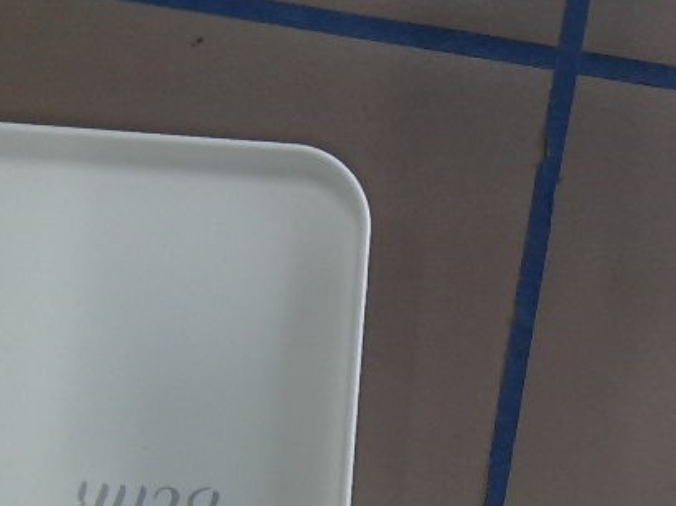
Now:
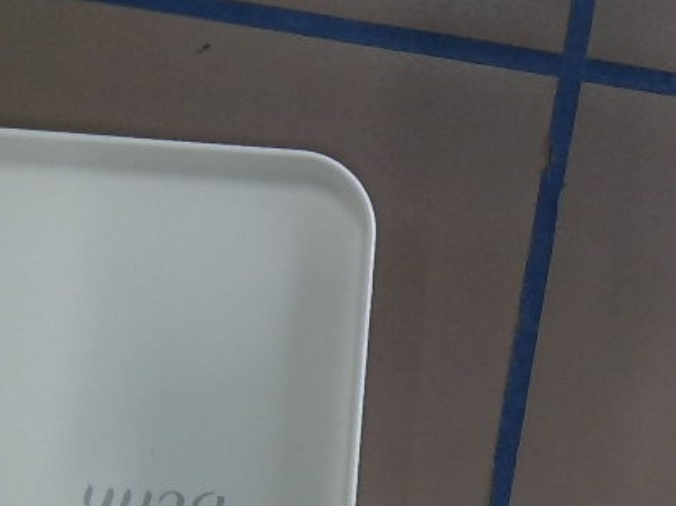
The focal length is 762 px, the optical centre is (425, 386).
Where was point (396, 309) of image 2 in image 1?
[391, 303]
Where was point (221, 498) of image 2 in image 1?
[217, 494]
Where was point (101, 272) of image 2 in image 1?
[95, 267]
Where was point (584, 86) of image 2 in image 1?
[580, 79]
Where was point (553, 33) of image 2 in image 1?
[548, 26]
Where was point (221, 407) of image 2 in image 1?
[216, 403]
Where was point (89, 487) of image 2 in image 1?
[84, 483]
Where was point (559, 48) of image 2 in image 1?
[555, 41]
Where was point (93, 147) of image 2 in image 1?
[86, 142]
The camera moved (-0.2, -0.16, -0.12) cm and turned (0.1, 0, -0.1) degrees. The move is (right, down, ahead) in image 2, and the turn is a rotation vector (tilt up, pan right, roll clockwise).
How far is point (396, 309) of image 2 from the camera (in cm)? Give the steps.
Match in image 1: (391, 303)
Lens distortion: small
With the camera's turn undone = (391, 303) rotated by (-0.1, 0, 0.1) degrees = (391, 304)
Parallax in x = 391 - 396 = -5 px, too small to triangulate
Estimated depth ~ 33.6 cm
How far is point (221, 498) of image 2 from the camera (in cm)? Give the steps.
Match in image 1: (217, 494)
Lens distortion: small
With the camera's turn undone = (217, 494) rotated by (-0.1, 0, 0.1) degrees = (217, 495)
Parallax in x = 217 - 221 = -4 px, too small to triangulate
Estimated depth ~ 33.8 cm
